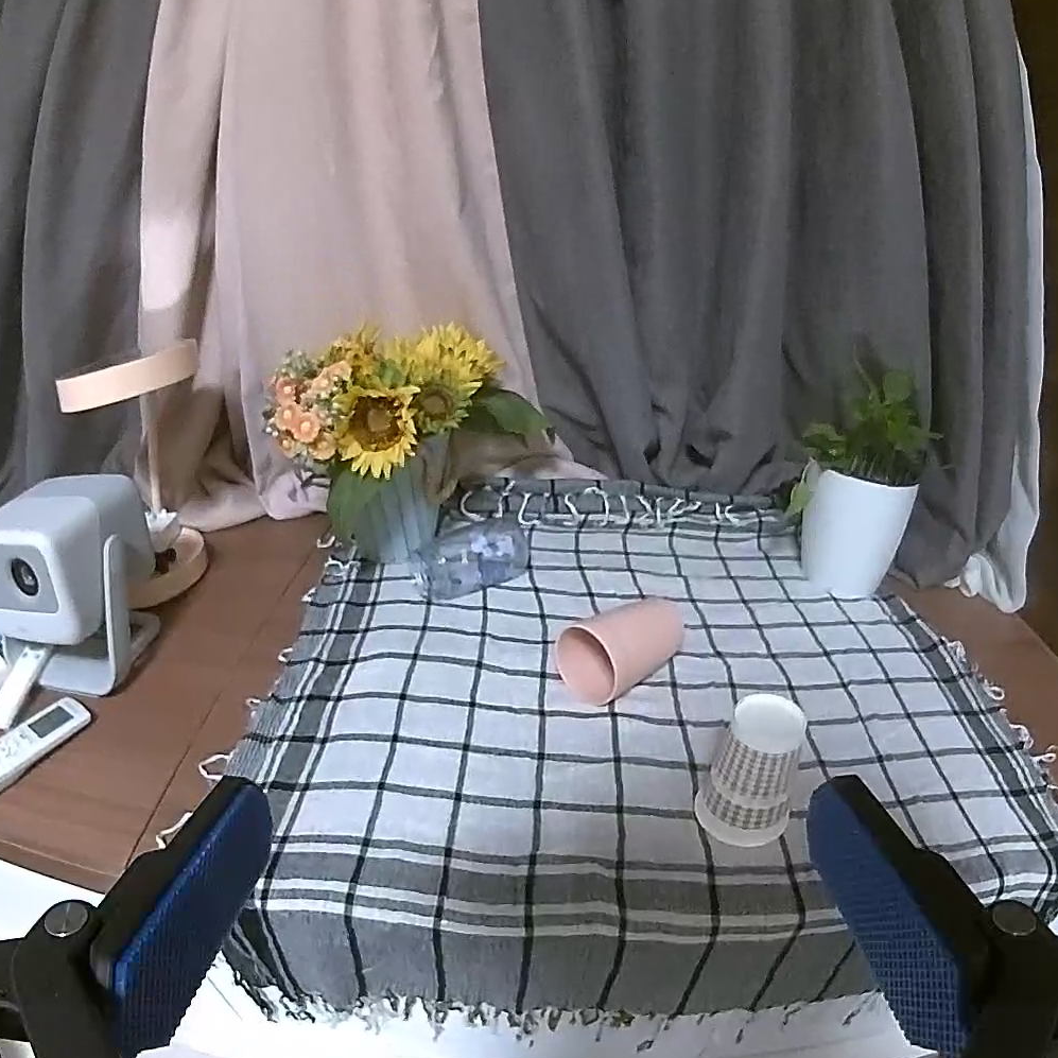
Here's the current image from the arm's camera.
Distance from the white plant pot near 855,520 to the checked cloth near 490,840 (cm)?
53.9
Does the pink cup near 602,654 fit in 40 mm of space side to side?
No.
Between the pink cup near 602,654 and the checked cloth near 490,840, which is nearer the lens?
checked cloth
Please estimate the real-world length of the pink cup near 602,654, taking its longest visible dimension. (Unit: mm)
121
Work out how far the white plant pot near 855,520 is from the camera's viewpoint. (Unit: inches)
27.0
